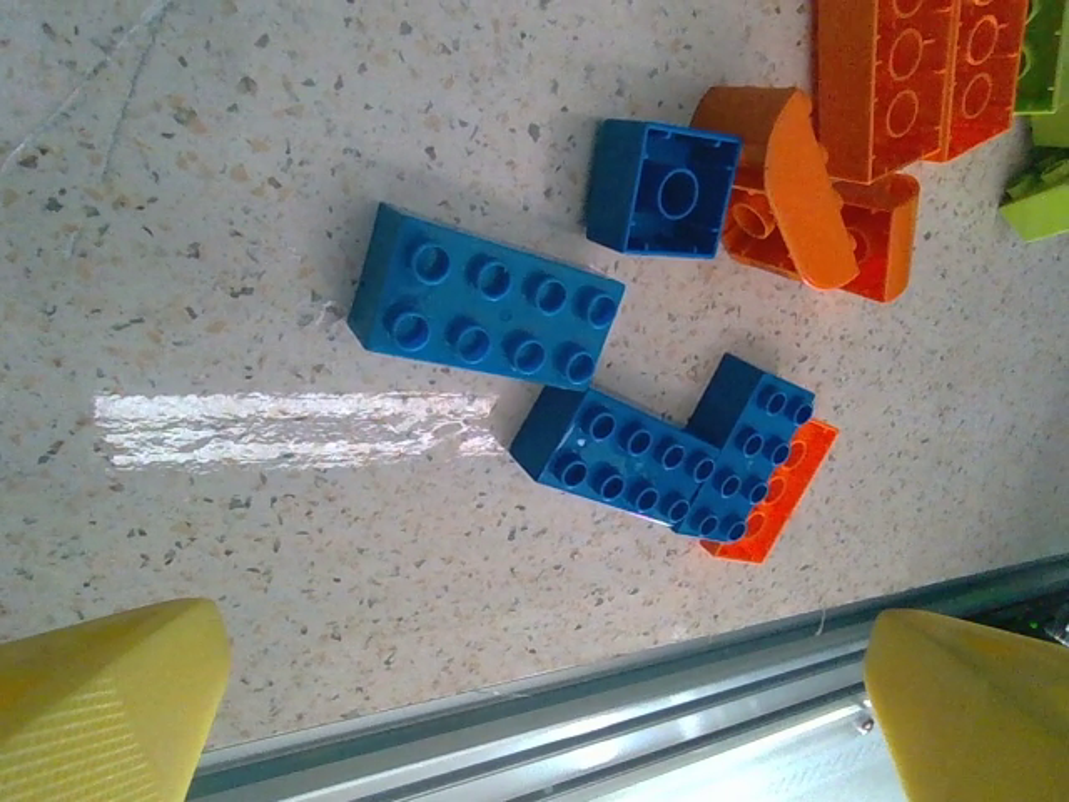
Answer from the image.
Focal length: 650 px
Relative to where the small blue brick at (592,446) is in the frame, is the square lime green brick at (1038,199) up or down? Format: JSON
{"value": "up"}
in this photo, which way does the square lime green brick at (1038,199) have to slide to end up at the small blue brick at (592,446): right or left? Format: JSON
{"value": "left"}
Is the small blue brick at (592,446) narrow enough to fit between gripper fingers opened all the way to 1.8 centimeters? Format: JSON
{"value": false}
